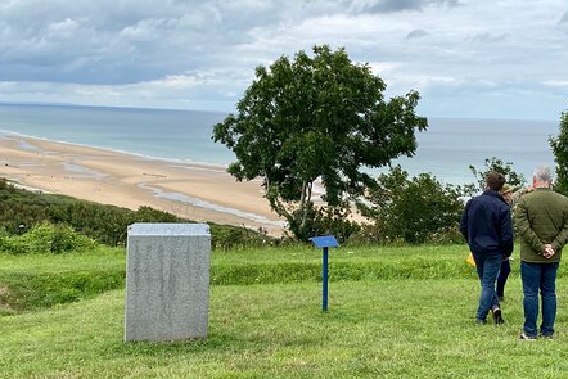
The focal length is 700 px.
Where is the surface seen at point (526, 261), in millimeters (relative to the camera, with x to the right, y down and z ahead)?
(2632, 782, 7525)

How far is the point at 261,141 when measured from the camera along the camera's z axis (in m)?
25.1

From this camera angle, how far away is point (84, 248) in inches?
786

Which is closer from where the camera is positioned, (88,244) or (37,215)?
(88,244)

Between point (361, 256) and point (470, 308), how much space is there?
774 cm

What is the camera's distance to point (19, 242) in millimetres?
19639

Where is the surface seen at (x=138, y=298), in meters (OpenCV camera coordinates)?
(-1.63, 1.22, 7.79)

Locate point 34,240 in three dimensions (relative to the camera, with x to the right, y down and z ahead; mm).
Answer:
(-7048, 1454, 19776)

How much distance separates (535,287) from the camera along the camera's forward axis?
24.5 feet

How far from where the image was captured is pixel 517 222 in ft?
24.6

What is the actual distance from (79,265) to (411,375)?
1226 centimetres

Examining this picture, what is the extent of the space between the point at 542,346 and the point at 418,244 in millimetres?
15323

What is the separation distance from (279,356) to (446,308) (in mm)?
4176

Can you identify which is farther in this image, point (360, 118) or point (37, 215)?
point (37, 215)

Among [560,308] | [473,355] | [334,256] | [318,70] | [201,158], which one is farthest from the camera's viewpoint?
[201,158]

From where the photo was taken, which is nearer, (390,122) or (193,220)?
(390,122)

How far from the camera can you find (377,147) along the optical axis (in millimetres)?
24885

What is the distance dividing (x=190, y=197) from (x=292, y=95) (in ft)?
76.4

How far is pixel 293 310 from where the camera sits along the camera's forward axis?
10399mm

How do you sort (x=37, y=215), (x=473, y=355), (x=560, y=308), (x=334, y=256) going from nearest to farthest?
(x=473, y=355) → (x=560, y=308) → (x=334, y=256) → (x=37, y=215)

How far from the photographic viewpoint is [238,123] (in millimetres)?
25528

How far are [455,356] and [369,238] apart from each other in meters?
18.3

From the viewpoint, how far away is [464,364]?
19.6 feet
